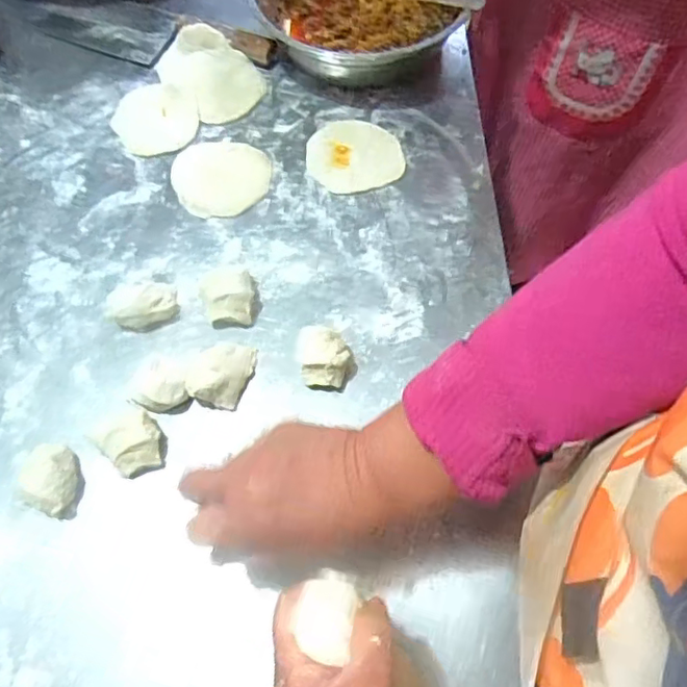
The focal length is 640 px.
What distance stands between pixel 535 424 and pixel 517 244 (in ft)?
2.23

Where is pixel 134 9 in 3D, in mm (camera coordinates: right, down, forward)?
(-243, -388, 740)

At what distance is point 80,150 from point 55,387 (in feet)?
0.87

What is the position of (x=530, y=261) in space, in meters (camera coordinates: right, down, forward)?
(0.290, -0.127, 0.988)

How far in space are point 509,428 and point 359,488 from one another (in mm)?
102

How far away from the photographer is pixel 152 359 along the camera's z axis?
1.852ft

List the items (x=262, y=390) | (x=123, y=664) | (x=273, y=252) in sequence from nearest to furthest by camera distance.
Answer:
1. (x=123, y=664)
2. (x=262, y=390)
3. (x=273, y=252)

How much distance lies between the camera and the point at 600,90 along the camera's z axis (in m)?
0.72

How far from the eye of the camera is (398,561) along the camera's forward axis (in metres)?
0.49

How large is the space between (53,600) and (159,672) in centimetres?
10.2

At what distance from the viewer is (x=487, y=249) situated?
612 millimetres

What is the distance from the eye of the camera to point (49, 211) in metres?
0.64

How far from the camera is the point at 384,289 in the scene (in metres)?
0.60

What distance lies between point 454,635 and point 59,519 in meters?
0.32

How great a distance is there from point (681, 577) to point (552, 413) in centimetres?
14.3

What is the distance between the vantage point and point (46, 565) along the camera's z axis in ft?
1.65

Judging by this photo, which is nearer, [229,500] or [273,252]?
[229,500]

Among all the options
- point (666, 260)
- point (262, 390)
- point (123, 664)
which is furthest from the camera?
point (262, 390)

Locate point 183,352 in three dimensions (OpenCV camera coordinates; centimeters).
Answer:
(-14.2, 0.8, 56.6)

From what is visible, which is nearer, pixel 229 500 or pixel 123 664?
pixel 229 500

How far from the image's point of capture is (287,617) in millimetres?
372

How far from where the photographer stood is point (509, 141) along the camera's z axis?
0.85 meters

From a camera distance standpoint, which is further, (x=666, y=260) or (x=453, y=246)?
(x=453, y=246)
